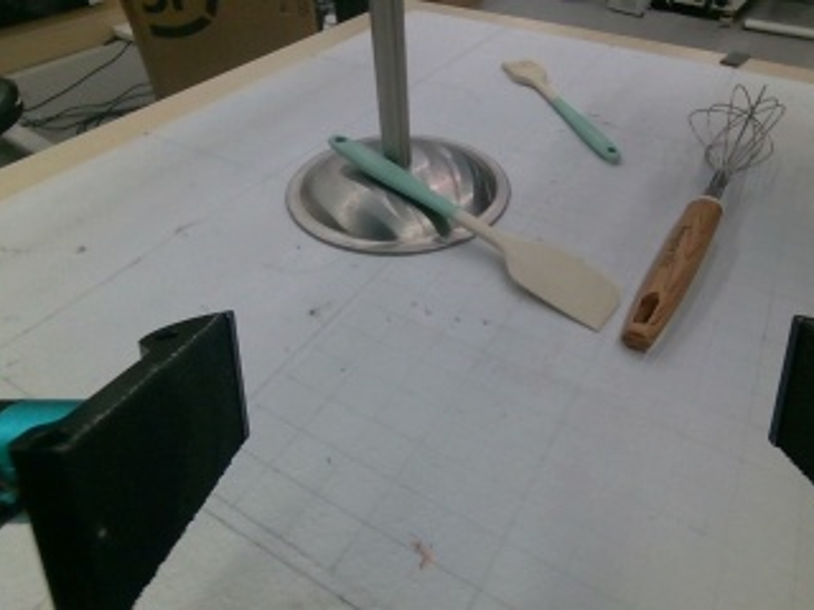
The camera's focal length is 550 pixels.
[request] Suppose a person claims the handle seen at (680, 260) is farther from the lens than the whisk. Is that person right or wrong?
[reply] wrong
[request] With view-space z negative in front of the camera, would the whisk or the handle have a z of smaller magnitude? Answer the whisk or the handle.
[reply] the handle
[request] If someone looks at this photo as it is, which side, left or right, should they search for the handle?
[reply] right
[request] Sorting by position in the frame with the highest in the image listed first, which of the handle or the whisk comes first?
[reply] the whisk
